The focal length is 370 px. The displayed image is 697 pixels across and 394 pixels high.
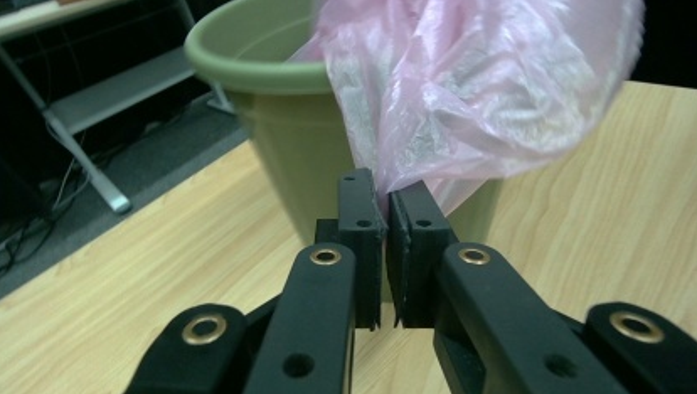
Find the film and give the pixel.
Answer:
[487,86]

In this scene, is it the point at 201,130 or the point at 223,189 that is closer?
the point at 223,189

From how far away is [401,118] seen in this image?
11.0 centimetres

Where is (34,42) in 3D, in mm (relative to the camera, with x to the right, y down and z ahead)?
(-1257, -617, 1451)

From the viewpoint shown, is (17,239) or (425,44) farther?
(17,239)

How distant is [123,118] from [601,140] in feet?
6.93

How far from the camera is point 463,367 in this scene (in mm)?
70

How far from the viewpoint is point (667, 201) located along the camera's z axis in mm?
320

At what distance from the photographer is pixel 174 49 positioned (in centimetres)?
186.3

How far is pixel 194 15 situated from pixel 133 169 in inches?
32.30

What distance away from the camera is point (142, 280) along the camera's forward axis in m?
0.34

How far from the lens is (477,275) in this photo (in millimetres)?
67

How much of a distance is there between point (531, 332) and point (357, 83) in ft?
0.31

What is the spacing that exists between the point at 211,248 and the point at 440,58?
1.004 ft

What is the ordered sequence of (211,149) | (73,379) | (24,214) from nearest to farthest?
(73,379) < (24,214) < (211,149)

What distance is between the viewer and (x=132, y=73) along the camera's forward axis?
1.74m

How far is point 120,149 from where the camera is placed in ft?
6.24

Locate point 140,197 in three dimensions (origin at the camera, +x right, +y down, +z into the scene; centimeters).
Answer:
(-90.4, 0.4, 158.2)
